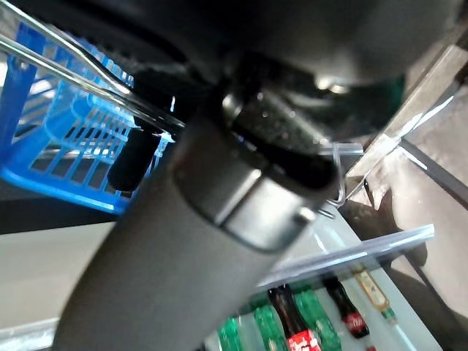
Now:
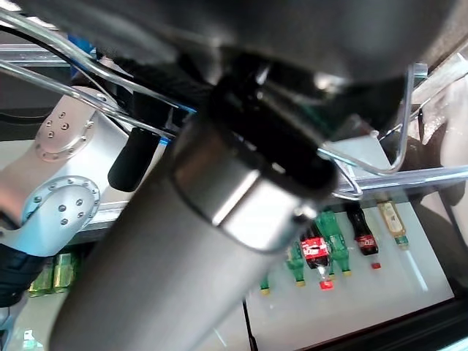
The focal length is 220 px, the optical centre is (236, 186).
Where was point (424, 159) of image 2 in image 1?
[381, 223]
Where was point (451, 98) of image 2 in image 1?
[388, 169]
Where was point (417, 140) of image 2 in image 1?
[369, 206]
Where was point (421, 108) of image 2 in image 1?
[365, 178]
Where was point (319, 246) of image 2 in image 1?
[309, 343]
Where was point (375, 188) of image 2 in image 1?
[349, 260]
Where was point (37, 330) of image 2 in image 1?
out of view
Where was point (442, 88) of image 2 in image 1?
[377, 161]
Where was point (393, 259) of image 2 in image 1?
[386, 338]
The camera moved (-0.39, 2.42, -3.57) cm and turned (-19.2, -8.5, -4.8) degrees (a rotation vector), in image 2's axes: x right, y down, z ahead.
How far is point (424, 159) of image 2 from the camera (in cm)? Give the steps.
Match in image 1: (381, 223)
Lens distortion: small
Corrected for the turn = (381, 223) rotated by (19.2, 8.5, 4.8) degrees = (431, 163)
Parallax in x = 431 - 424 = 7 px, too small to triangulate
Estimated depth: about 104.7 cm
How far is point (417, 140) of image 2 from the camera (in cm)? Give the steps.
Match in image 1: (369, 206)
Lens distortion: small
Corrected for the turn = (369, 206) rotated by (19.2, 8.5, 4.8) degrees = (422, 143)
Parallax in x = 422 - 417 = 5 px, too small to triangulate
Estimated depth: about 106.1 cm
